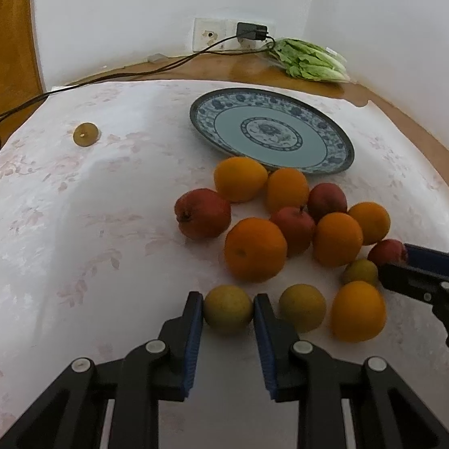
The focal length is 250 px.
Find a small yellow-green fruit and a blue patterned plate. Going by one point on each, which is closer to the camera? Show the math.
Small yellow-green fruit: at (228, 309), depth ≈ 10.9 cm
Blue patterned plate: at (333, 150), depth ≈ 23.5 cm
Compare the depths: 10.9 < 23.5
Closer to the camera: small yellow-green fruit
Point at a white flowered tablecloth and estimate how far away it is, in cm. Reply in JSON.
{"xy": [34, 267], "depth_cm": 12.5}
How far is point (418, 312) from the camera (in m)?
0.144
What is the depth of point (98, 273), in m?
0.132
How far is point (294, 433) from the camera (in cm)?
9.5
